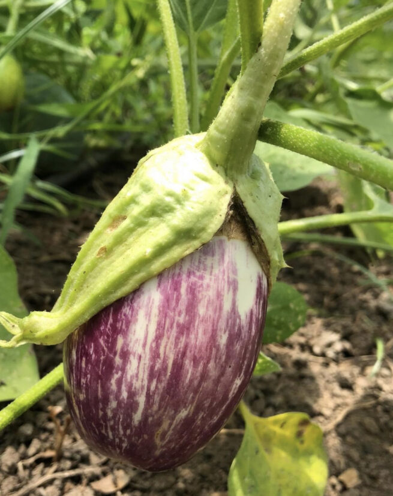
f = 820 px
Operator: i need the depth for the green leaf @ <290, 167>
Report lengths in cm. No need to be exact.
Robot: Around 44 centimeters
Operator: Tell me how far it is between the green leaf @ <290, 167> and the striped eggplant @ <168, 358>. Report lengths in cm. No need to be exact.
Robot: Around 17 centimeters
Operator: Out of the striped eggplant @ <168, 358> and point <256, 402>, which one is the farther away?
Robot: Point <256, 402>
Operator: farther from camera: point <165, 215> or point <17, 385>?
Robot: Point <17, 385>
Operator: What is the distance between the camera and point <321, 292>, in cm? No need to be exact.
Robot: Around 57 centimeters
